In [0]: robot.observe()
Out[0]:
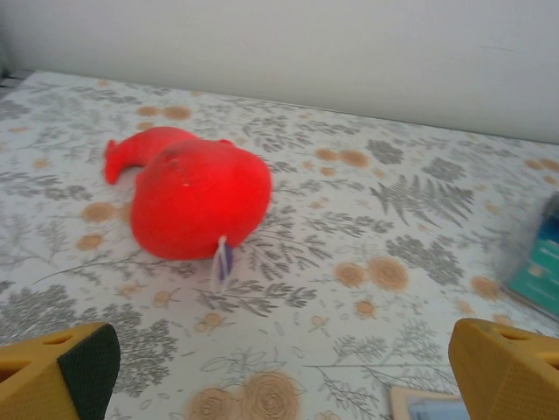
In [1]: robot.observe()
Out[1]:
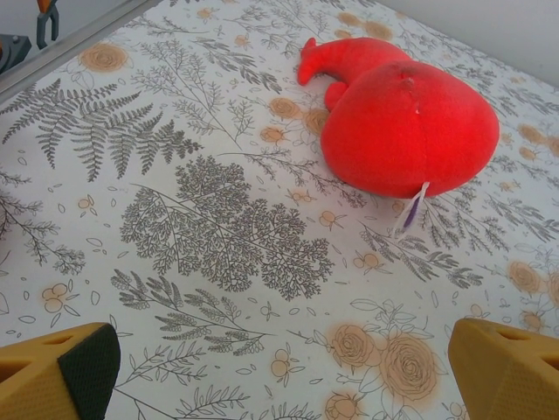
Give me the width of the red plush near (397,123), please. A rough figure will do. That'd be about 99 mm.
